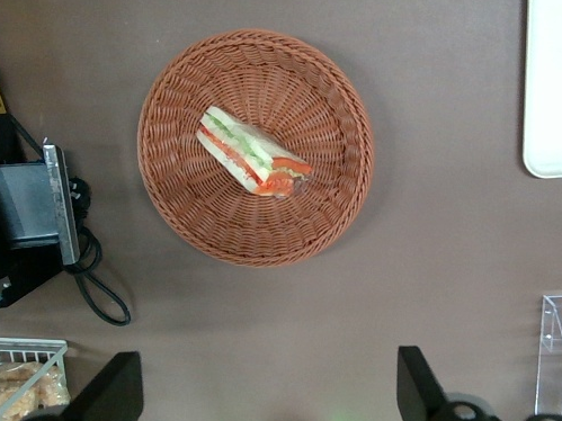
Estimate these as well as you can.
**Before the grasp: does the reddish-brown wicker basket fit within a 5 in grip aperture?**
No.

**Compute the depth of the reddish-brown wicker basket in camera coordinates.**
Looks like 23.9 in.

